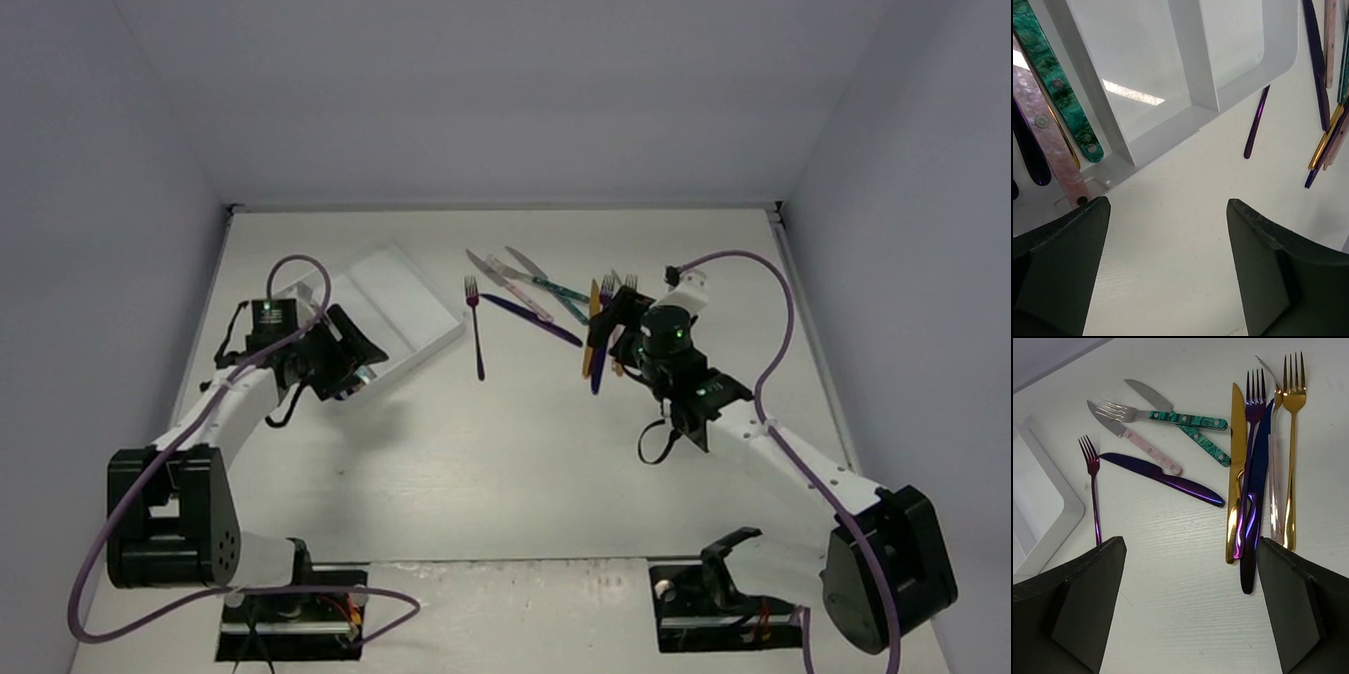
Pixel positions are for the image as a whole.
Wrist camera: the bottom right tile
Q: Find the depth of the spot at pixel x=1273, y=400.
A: 0.302 meters
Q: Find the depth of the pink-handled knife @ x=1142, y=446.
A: 0.371 meters
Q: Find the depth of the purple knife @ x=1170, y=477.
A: 0.342 meters
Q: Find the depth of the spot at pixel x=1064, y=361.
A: 0.532 meters
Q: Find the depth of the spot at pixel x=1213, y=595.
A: 0.290 meters
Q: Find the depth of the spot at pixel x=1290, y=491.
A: 0.274 meters
